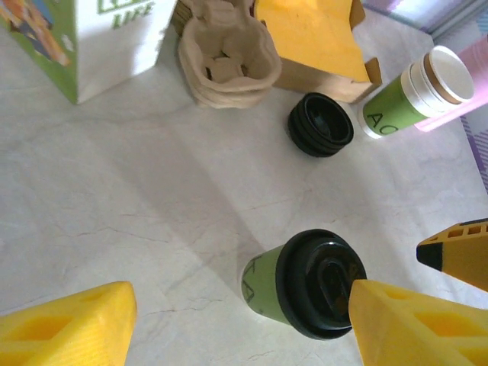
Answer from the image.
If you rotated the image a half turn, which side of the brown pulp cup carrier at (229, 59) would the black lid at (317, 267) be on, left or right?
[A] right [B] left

B

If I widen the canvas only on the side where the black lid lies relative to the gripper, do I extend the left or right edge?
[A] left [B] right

B

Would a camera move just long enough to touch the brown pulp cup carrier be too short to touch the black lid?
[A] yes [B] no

B

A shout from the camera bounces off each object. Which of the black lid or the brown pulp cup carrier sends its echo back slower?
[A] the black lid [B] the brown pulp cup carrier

B

